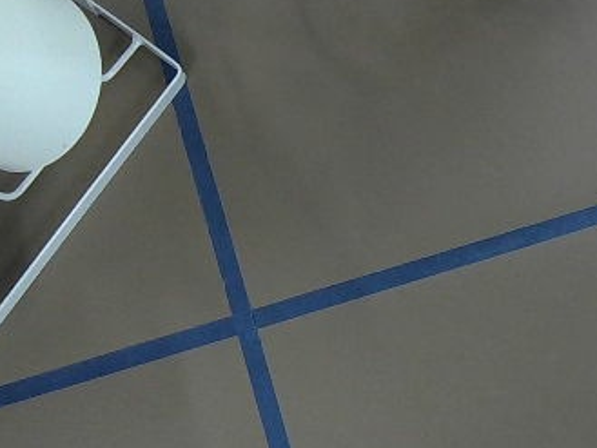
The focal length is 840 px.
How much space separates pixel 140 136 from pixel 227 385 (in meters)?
0.133

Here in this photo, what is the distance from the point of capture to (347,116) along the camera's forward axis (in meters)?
0.435

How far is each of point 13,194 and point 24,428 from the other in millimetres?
115

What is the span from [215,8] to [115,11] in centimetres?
5.2

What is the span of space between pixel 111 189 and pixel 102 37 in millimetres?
80

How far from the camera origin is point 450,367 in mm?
420

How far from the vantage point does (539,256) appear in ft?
1.387

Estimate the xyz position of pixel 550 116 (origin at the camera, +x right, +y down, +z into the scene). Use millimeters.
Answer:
(131, -56, 429)

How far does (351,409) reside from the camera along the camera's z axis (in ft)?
1.379

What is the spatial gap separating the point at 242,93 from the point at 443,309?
152 millimetres

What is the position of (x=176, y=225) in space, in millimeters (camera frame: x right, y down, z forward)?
(-61, 1, 434)

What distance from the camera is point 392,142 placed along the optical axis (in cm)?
43.2

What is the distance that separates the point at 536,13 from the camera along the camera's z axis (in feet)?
1.427

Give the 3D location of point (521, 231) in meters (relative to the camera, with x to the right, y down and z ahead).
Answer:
(0.114, 0.004, 0.425)

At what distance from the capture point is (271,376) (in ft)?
1.392

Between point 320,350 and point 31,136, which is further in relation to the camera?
point 320,350

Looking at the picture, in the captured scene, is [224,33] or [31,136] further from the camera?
[224,33]

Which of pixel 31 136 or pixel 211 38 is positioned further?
pixel 211 38

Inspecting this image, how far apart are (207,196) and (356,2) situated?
128 mm

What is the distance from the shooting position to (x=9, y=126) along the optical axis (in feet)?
1.049

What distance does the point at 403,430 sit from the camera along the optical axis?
0.418 m
